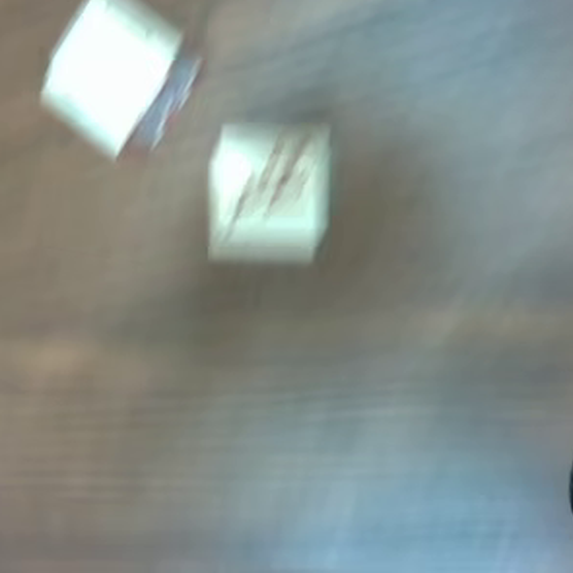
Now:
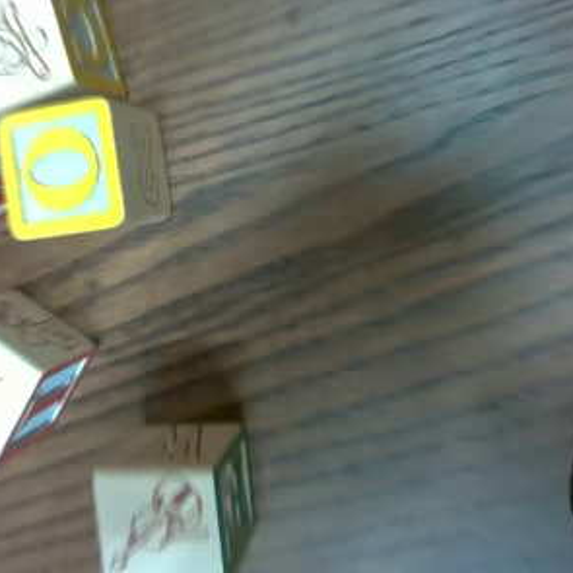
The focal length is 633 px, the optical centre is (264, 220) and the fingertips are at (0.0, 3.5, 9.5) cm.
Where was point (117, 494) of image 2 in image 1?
[238, 151]
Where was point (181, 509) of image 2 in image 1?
[294, 167]
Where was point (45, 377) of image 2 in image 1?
[174, 64]
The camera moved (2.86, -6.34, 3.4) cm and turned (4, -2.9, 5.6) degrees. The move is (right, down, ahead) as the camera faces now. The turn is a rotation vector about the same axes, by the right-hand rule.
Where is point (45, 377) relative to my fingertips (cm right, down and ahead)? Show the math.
In image 1: (174, 64)
Lens distortion: small
With the camera's turn undone = (174, 64) rotated by (-4, 2.9, -5.6) degrees = (195, 119)
Shift in y = 119 - 377 = -258 px
Pixels from centre = 119 - 220 = -101 px
Depth = (focal length · move down - pixels from centre · move ahead) / shift = (633 · (-6.34) - (-101) · 3.4) / (-258) = (-4013.22 - (-343.4)) / (-258) = -3669.82 / (-258) = 14.2 cm
Right of the camera = (x - centre x) · depth / focal length = (45 - 264) · 14.2 / 633 = -4.9 cm
Down from the camera = (y - centre y) · depth / focal length = (377 - 220) · 14.2 / 633 = 3.5 cm
Offset = (right, down, depth) - fingertips = (-4.9, 3.5, 14.2) - (0.0, 3.5, 9.5) = (-4.9, 0.0, 4.7) cm
Between the fingers? no
